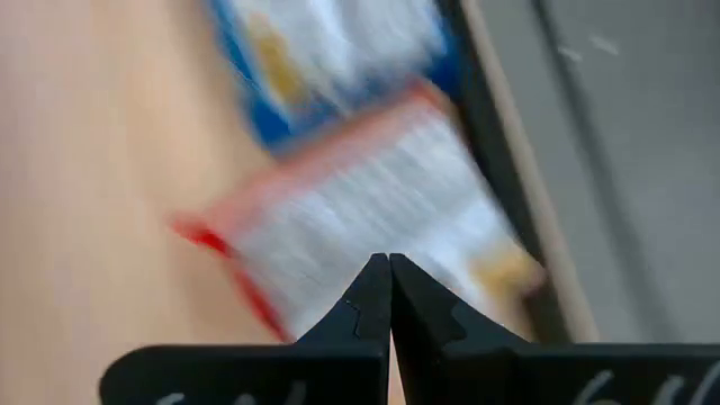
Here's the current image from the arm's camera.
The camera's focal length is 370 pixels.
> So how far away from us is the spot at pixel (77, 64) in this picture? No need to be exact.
18 cm.
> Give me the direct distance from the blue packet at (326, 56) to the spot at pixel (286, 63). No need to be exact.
2 cm.
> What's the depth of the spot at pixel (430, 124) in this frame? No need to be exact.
18 cm.
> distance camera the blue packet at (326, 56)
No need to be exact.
17 cm.
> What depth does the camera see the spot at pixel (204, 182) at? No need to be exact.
18 cm.
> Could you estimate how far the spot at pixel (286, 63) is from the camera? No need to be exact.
17 cm.
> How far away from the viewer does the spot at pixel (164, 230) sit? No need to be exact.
17 cm.
